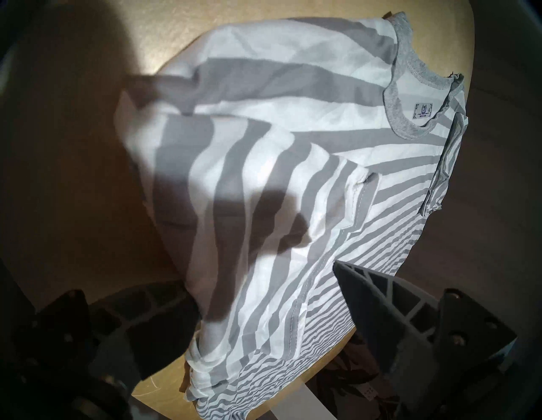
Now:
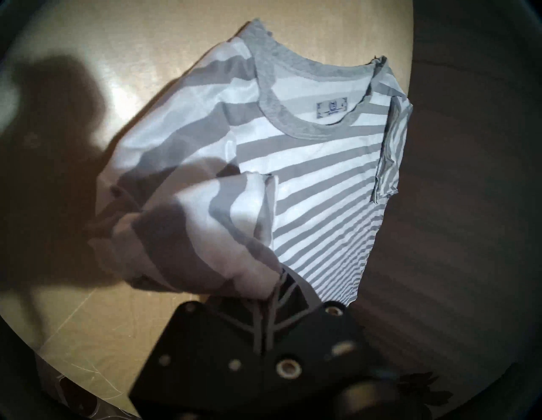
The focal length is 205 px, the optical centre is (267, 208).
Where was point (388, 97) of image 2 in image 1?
[454, 113]
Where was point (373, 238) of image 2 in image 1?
[407, 252]
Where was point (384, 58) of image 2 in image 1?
[461, 75]
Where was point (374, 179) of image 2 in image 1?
[427, 191]
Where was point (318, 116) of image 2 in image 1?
[414, 116]
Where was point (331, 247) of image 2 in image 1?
[379, 254]
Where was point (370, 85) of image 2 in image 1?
[448, 97]
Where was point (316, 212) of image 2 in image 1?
[383, 216]
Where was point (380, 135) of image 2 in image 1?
[442, 147]
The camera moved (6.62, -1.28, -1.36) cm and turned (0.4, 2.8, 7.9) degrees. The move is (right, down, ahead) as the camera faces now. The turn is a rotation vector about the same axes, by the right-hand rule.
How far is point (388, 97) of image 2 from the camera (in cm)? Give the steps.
Match in image 1: (454, 113)
Lens distortion: too large to triangulate
Depth by eye ≈ 28.5 cm
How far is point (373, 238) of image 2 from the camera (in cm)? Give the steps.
Match in image 1: (407, 252)
Lens distortion: too large to triangulate
Depth by eye ≈ 50.2 cm
